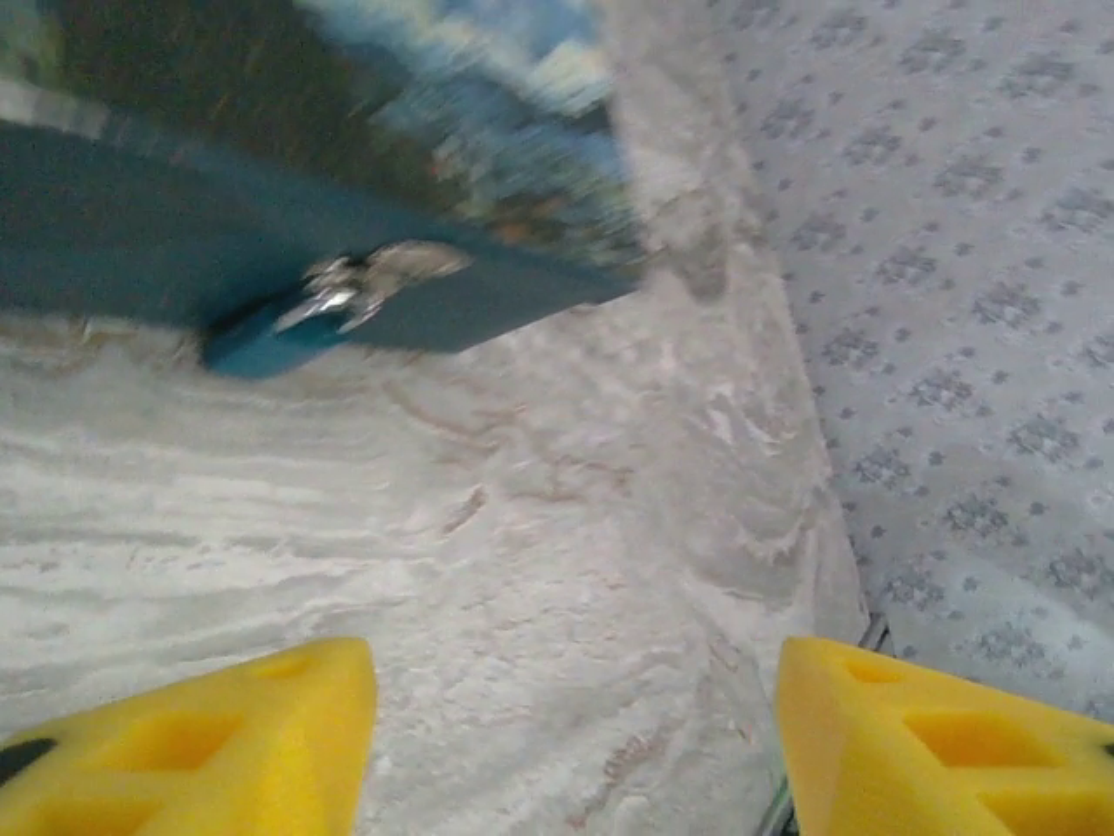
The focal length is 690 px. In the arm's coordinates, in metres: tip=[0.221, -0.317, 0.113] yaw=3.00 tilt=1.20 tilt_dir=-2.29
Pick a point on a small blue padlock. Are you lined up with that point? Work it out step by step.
Small blue padlock: at (288, 331)
Spot straight below the gripper: (195, 699)
Offset right in the picture: about -0.012 m (as if seen from straight overhead; perspective puts the point's pixel right of the landing spot)
Offset up in the picture: about 0.077 m
Picture right, in the arm's axes = (cos(yaw), sin(yaw)) = (cos(3.00), sin(3.00)) = (-0.990, 0.141)
Picture up, in the arm's axes = (-sin(yaw), cos(yaw)) = (-0.141, -0.990)
Move = offset right * picture right + offset up * picture up = -0.012 * (-0.990, 0.141) + 0.077 * (-0.141, -0.990) = (0.001, -0.078) m
Target = tip + move = (0.221, -0.317) + (0.001, -0.078) = (0.222, -0.395) m
Distance to move = sqrt(0.001^2 + (-0.078)^2) = 0.078 m
Lined up (within 0.02 m)? 0.078 >= 0.02, so no
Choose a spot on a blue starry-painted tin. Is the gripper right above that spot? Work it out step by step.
Blue starry-painted tin: at (348, 140)
Spot straight below the gripper: (195, 699)
Offset right in the picture: about -0.034 m (as if seen from straight overhead; perspective puts the point's pixel right of the landing spot)
Offset up in the picture: about 0.087 m
Picture right, in the arm's axes = (cos(yaw), sin(yaw)) = (cos(3.00), sin(3.00)) = (-0.990, 0.141)
Picture up, in the arm's axes = (-sin(yaw), cos(yaw)) = (-0.141, -0.990)
Move = offset right * picture right + offset up * picture up = -0.034 * (-0.990, 0.141) + 0.087 * (-0.141, -0.990) = (0.021, -0.091) m
Target = tip + move = (0.221, -0.317) + (0.021, -0.091) = (0.242, -0.408) m
Distance to move = sqrt(0.021^2 + (-0.091)^2) = 0.093 m
Lined up (within 0.02 m)? 0.093 >= 0.02, so no
